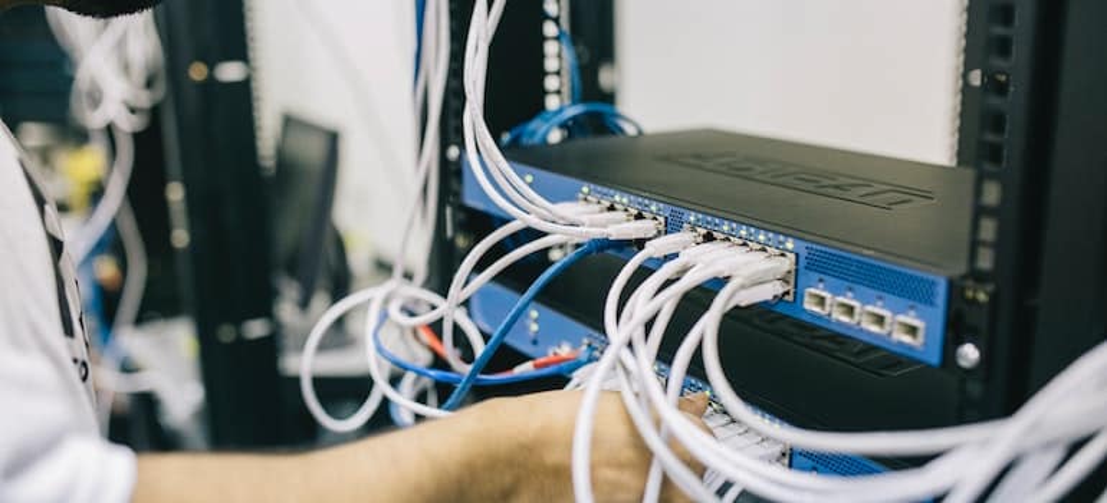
Can you measure the rack-mounted networking device @ 789,213 to the blue network switch @ 815,283?
(a) 9.3 cm (b) 15.6 cm
a

Camera distance of the blue network switch @ 815,283?
(a) 179.2 cm (b) 47.3 cm (c) 92.1 cm (d) 348.8 cm
c

